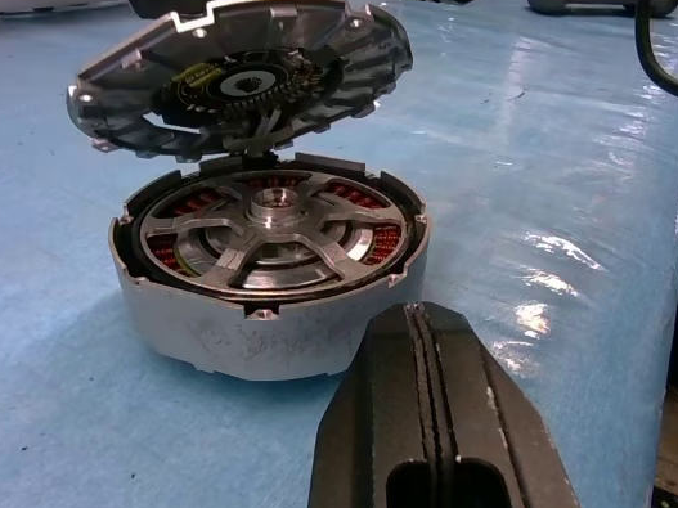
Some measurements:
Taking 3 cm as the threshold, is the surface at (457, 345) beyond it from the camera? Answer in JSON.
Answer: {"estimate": true}
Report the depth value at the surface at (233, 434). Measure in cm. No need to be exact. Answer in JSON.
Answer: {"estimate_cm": 13}
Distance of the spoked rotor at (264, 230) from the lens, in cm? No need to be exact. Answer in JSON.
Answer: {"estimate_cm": 15}
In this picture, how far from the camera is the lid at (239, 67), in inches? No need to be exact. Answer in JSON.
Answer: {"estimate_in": 5}
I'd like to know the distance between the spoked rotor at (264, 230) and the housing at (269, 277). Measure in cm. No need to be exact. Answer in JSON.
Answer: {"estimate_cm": 2}
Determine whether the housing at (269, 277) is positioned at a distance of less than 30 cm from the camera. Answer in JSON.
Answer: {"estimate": true}
